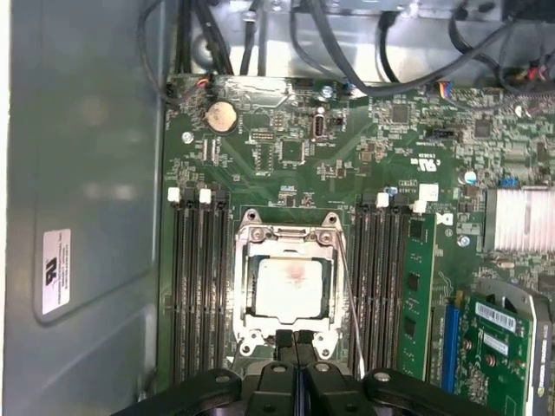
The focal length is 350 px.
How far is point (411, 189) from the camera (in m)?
0.24
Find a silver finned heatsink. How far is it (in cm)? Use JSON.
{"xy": [519, 214], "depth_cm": 22.9}
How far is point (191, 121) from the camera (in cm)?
23.6
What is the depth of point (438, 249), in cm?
23.9
